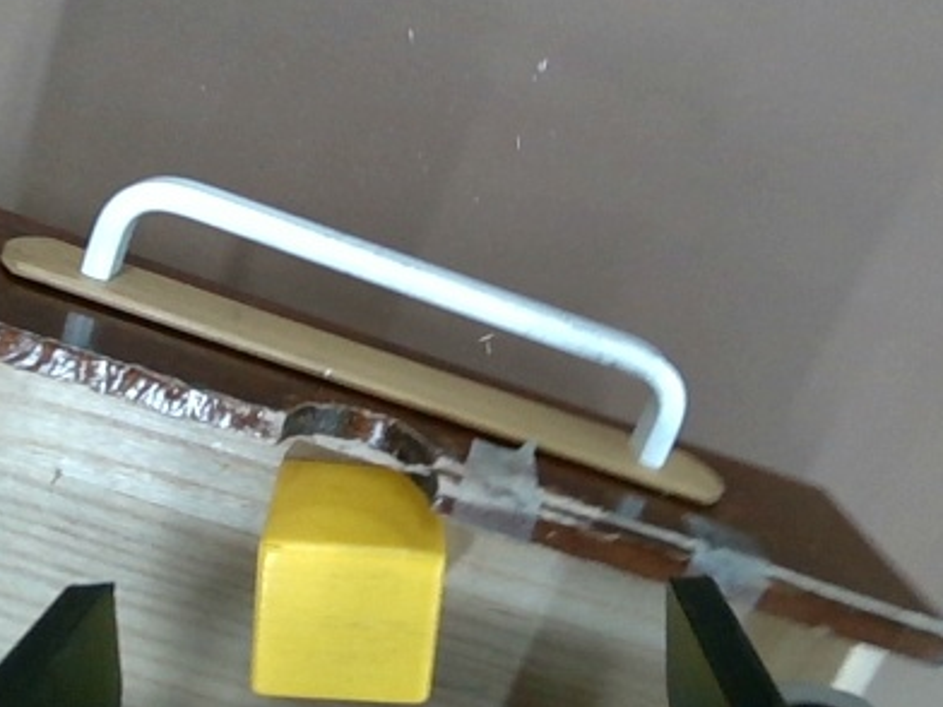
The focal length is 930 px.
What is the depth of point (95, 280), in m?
0.235
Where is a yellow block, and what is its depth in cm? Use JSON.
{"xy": [352, 585], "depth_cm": 23.9}
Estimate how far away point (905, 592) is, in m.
0.241
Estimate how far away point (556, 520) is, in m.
0.221
